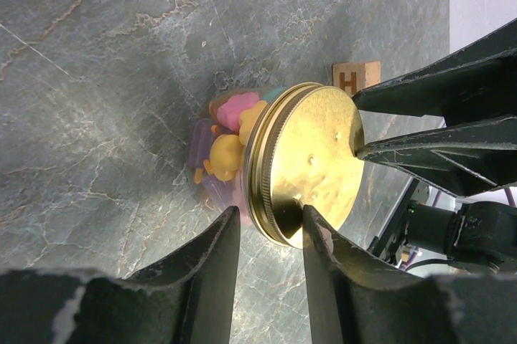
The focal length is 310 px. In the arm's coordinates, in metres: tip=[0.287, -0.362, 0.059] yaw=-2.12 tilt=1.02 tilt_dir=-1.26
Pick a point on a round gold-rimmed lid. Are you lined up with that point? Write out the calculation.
Round gold-rimmed lid: pixel (303, 168)
Spot straight below the gripper: (269, 211)
Gap right in the image ≈ 0.008 m
Gap up in the image ≈ 0.021 m
Image right, in the arm's axes = (cos(yaw), sin(yaw)) = (cos(-2.12), sin(-2.12)) = (-0.522, -0.853)
Image up, in the arm's axes = (-sin(yaw), cos(yaw)) = (0.853, -0.522)
Move = gap right × image right + gap up × image up = 0.008 × (-0.522, -0.853) + 0.021 × (0.853, -0.522) = (0.014, -0.018) m
New position = tip + move = (0.287, -0.362) + (0.014, -0.018) = (0.301, -0.380) m
Distance to move = √(0.014² + (-0.018)²) = 0.023 m
Lined up (within 0.02 m)? 0.023 ≥ 0.02, so no
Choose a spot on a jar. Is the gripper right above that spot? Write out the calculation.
Jar: pixel (273, 163)
Spot straight below the gripper: (269, 211)
Gap right in the image ≈ -0.011 m
Gap up in the image ≈ 0.026 m
Image right, in the arm's axes = (cos(yaw), sin(yaw)) = (cos(-2.12), sin(-2.12)) = (-0.522, -0.853)
Image up, in the arm's axes = (-sin(yaw), cos(yaw)) = (0.853, -0.522)
Move = gap right × image right + gap up × image up = -0.011 × (-0.522, -0.853) + 0.026 × (0.853, -0.522) = (0.028, -0.004) m
New position = tip + move = (0.287, -0.362) + (0.028, -0.004) = (0.315, -0.366) m
Distance to move = √(0.028² + (-0.004)²) = 0.028 m
Lined up (within 0.02 m)? 0.028 ≥ 0.02, so no
